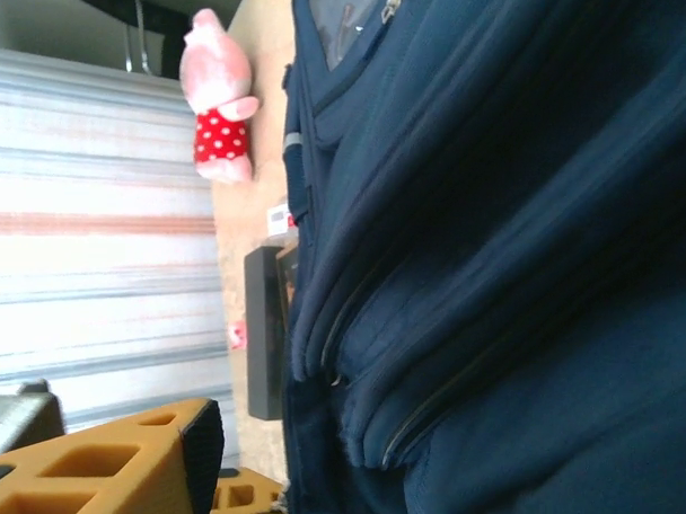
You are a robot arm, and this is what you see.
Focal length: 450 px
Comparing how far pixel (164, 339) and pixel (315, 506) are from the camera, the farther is pixel (164, 339).
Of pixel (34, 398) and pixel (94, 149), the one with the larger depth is pixel (94, 149).
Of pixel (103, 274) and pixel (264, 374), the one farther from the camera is pixel (103, 274).
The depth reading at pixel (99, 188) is 72 cm.
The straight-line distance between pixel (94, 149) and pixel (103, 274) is 21 cm.
